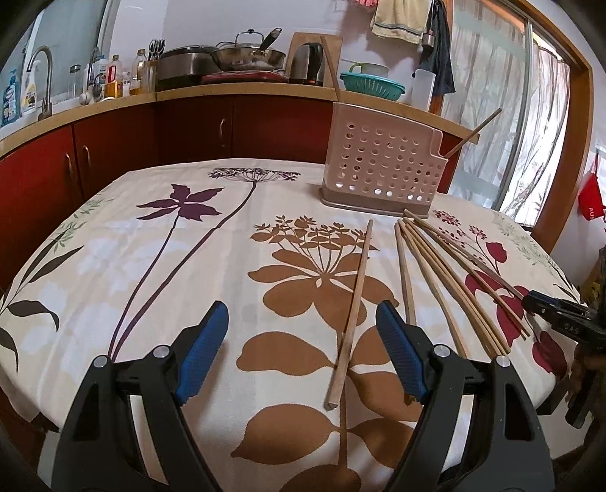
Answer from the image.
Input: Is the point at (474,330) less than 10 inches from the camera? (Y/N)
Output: Y
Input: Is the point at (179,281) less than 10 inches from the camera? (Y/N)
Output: Y
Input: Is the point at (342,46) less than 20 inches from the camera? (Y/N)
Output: N
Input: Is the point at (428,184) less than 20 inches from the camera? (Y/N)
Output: Y
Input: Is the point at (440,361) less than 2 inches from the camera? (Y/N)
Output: N
